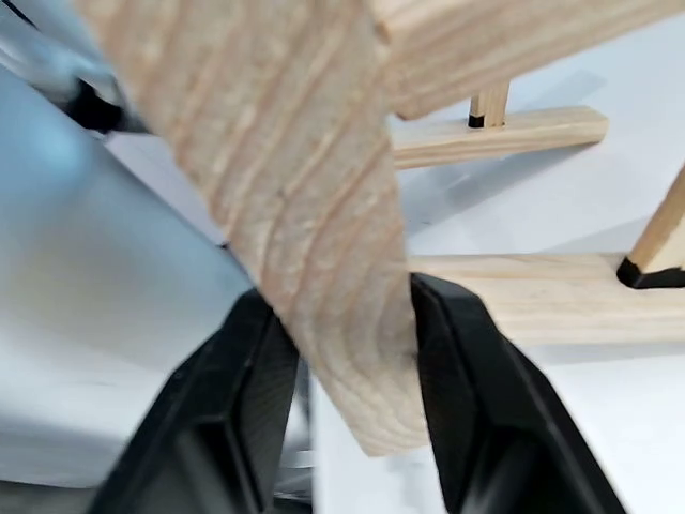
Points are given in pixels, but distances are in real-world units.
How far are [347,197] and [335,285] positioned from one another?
1.8 cm

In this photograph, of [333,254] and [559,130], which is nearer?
[333,254]

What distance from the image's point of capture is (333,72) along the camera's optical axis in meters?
0.053

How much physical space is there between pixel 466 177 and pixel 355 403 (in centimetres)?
29.7

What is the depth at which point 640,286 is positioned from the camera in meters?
0.132

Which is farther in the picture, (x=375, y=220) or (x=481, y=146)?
(x=481, y=146)

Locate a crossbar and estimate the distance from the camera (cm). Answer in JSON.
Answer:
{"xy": [503, 133], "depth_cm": 25.9}

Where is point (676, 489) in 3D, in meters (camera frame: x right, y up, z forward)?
(0.149, -0.097, 0.140)

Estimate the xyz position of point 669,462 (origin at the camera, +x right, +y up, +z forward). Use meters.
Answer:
(0.150, -0.087, 0.146)

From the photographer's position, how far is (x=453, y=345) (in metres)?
0.061

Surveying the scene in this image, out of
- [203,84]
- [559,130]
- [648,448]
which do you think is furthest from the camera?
[559,130]

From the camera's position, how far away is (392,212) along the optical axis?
0.204 feet

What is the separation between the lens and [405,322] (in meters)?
0.076

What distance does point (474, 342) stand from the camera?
6.1cm

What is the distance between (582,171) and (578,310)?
190mm

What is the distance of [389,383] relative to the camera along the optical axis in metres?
0.092

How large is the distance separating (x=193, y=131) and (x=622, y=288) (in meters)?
0.163

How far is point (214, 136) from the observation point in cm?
5.6
